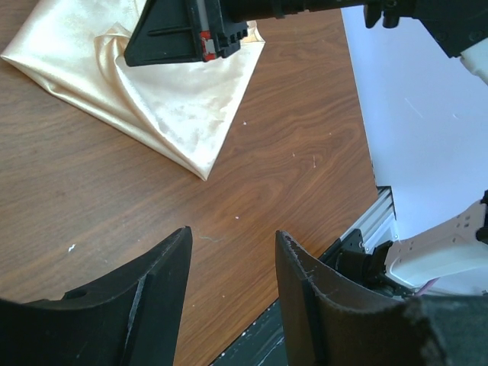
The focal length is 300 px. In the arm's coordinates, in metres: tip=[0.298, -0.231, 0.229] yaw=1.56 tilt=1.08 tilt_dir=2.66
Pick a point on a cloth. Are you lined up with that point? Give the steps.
Cloth: pixel (178, 108)
Where the gripper would land if lowered straight down: (104, 218)
Error right in the image ~ 0.081 m
Error up in the image ~ 0.134 m
Image right, in the arm's axes = (cos(yaw), sin(yaw)) = (cos(1.56), sin(1.56)) = (0.011, 1.000)
Image up, in the arm's axes = (-sin(yaw), cos(yaw)) = (-1.000, 0.011)
Move = error right * image right + error up * image up = 0.081 * (0.011, 1.000) + 0.134 * (-1.000, 0.011) = (-0.133, 0.082) m
Goal = tip + move = (0.298, -0.231) + (-0.133, 0.082) = (0.165, -0.149) m
Distance to move = sqrt((-0.133)**2 + 0.082**2) = 0.156 m
Lined up (within 0.02 m)? 0.156 >= 0.02, so no
